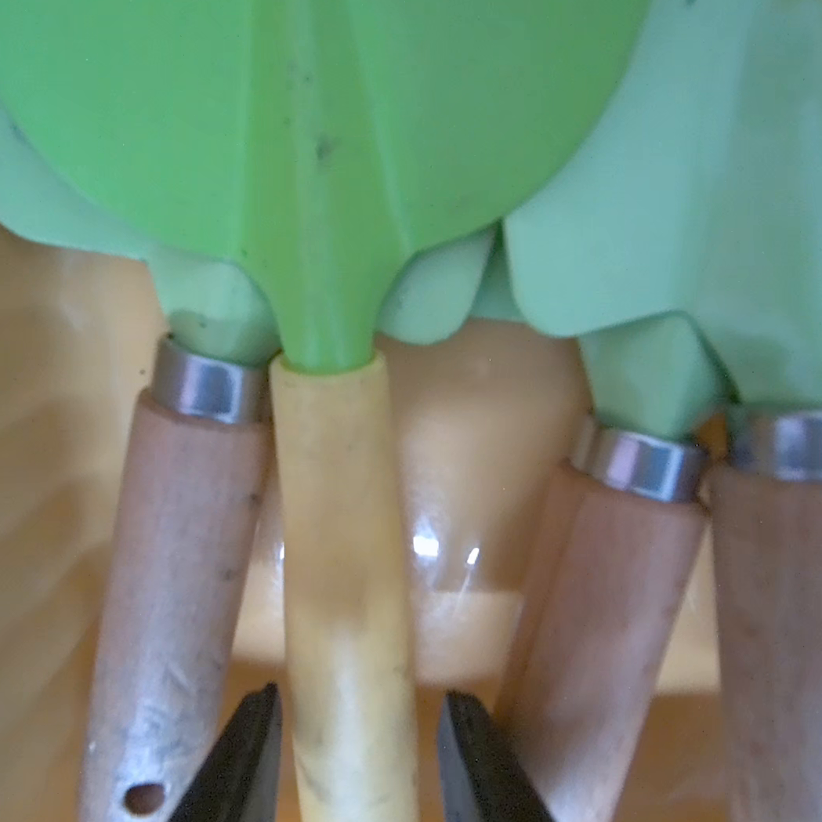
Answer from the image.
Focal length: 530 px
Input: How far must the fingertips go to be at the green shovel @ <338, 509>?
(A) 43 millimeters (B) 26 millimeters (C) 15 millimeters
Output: A
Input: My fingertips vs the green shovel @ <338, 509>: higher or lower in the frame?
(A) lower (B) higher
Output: A
